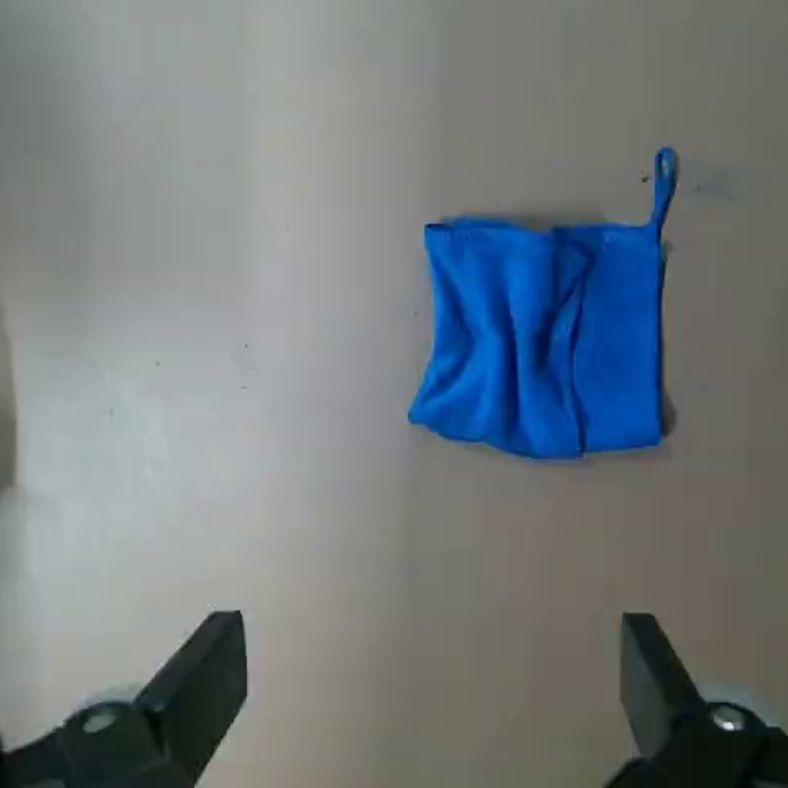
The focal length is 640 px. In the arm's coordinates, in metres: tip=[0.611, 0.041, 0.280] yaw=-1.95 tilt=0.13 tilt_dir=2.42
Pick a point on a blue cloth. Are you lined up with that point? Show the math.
Blue cloth: at (545, 361)
Where the gripper would land: (477, 387)
Offset right in the picture ≈ 0.043 m
Offset up in the picture ≈ 0.016 m
Picture right, in the arm's axes = (cos(yaw), sin(yaw)) = (cos(-1.95), sin(-1.95)) = (-0.370, -0.929)
Picture up, in the arm's axes = (-sin(yaw), cos(yaw)) = (0.929, -0.370)
Move = offset right × picture right + offset up × picture up = 0.043 × (-0.370, -0.929) + 0.016 × (0.929, -0.370) = (-0.001, -0.046) m
Target = tip + move = (0.611, 0.041) + (-0.001, -0.046) = (0.610, -0.005) m
Distance to move = √((-0.001)² + (-0.046)²) = 0.046 m
Lined up (within 0.02 m)? 0.046 ≥ 0.02, so no
